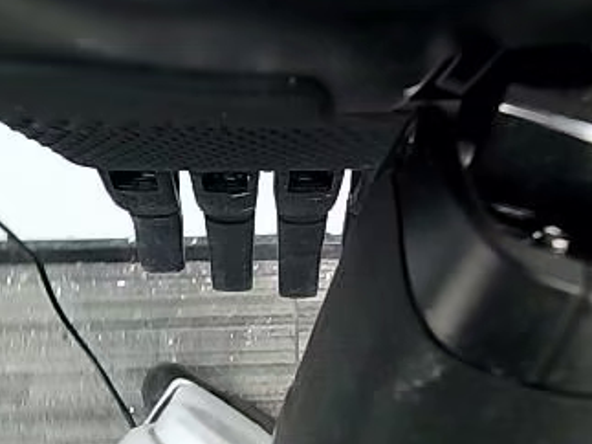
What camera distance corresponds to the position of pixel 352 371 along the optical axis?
0.225ft

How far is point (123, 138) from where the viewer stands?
7.4cm

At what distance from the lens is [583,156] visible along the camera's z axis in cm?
5.9

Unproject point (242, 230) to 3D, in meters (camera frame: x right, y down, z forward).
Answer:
(-0.014, 0.002, 0.144)

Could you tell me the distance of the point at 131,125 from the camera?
0.069 m

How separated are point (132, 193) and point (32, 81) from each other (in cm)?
5.0

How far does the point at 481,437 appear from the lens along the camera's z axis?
0.203ft

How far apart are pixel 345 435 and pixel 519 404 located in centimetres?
2.2

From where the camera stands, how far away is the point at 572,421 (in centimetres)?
6.0

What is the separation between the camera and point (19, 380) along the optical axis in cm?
59.1

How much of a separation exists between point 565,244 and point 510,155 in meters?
0.012

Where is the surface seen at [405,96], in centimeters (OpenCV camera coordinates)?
(1.2, -1.4, 6.2)

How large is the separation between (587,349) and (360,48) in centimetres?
3.8

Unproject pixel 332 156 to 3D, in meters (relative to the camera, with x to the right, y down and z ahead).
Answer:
(0.005, -0.009, 0.080)

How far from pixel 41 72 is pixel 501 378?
0.189ft

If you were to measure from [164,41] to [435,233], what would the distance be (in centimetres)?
3.3

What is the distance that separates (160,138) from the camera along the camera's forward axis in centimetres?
7.5

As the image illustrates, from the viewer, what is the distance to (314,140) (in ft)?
0.243
